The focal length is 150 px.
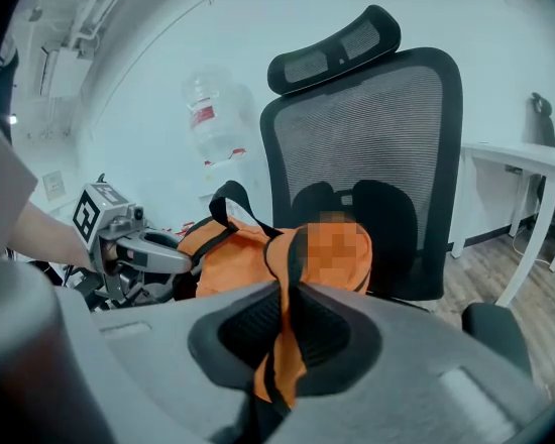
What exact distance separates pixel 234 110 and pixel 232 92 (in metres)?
0.106

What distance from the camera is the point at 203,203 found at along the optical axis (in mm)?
720

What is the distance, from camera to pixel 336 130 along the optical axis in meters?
0.305

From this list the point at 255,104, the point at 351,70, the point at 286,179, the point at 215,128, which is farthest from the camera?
the point at 255,104

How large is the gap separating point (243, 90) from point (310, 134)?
0.645m

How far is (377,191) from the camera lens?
0.890 feet

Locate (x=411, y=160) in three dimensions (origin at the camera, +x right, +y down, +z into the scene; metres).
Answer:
(0.251, -0.109, 0.214)

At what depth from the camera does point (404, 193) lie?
236 millimetres

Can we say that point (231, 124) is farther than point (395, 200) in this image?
Yes

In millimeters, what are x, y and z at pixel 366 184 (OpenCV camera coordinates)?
(188, -77, 285)

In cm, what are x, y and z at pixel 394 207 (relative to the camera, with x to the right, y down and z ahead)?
(23.0, -2.5, 25.5)

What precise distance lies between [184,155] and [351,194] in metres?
1.139

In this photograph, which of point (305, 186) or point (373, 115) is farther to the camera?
point (305, 186)

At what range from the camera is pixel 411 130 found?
197 millimetres

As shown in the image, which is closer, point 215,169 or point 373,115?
point 373,115

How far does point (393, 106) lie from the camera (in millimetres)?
205

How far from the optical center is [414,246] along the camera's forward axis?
9.39 inches

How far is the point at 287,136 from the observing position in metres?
0.418

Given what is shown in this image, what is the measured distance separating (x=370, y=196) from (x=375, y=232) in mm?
78

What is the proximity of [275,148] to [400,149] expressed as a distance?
0.352 metres

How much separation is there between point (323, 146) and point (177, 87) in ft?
3.872

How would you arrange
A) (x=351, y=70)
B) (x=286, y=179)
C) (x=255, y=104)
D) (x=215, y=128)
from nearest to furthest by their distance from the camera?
(x=351, y=70)
(x=286, y=179)
(x=215, y=128)
(x=255, y=104)

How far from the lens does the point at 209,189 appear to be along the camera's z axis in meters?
0.673
